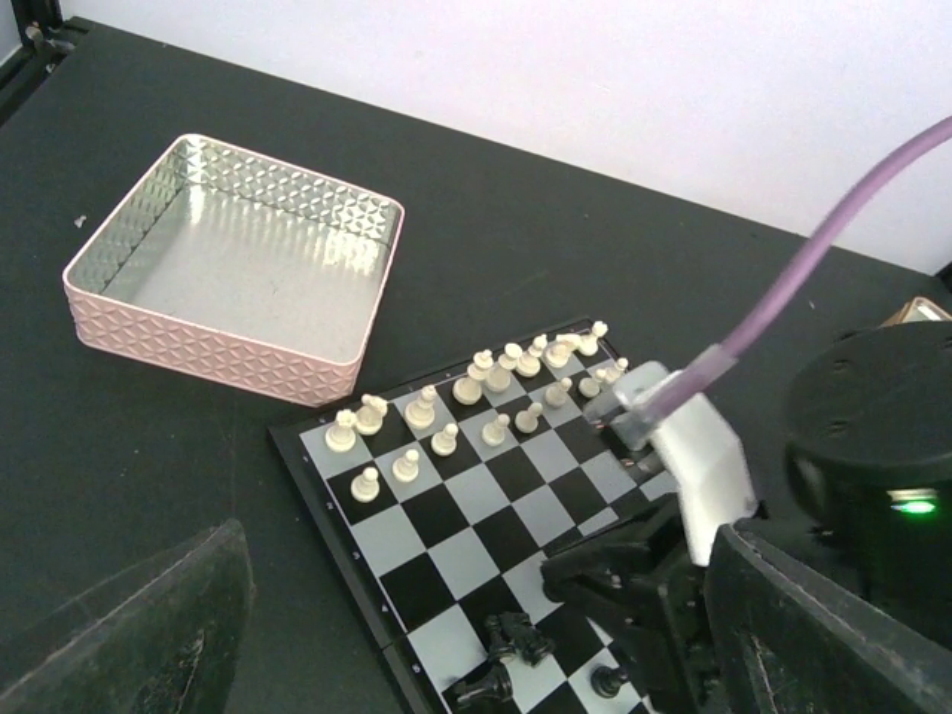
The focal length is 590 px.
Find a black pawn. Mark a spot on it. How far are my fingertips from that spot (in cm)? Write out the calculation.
Where the fingertips would meet: pixel (482, 562), depth ≈ 9.6 cm
Black pawn: pixel (494, 687), depth ≈ 28.3 cm
Forward = object depth - fingertip depth = 28.3 - 9.6 = 18.7 cm
Right of the fingertips ≈ 0.7 cm
Down from the fingertips ≈ 12.7 cm
Distance = √(forward² + right² + down²) = √(18.7² + 0.7² + 12.7²) = 22.6 cm
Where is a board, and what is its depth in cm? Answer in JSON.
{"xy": [444, 551], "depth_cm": 33.0}
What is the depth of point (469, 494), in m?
0.36
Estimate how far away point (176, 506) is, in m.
0.31
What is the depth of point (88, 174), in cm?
43.7
